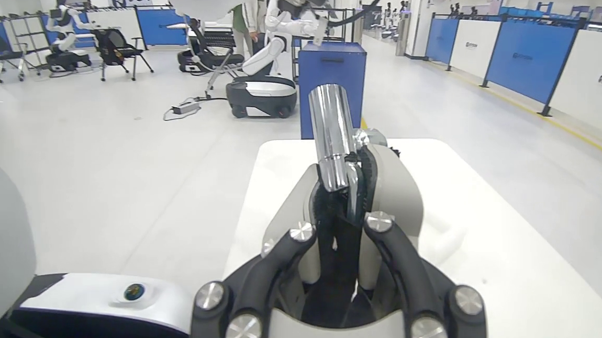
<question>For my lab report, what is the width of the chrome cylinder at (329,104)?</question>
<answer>0.018 m.</answer>
